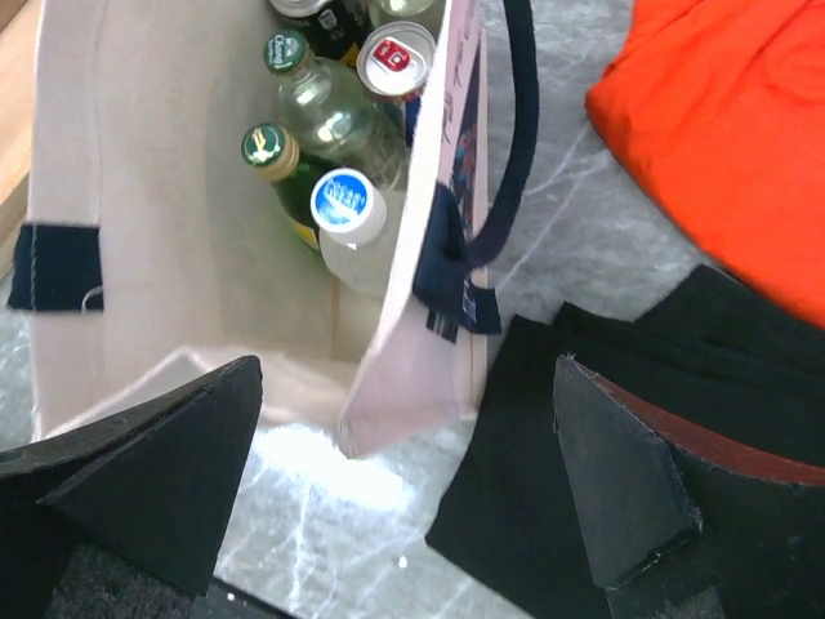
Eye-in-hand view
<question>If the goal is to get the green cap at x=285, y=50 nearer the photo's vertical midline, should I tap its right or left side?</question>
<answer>Left.</answer>
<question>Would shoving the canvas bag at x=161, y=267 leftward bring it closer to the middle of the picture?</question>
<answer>No.</answer>
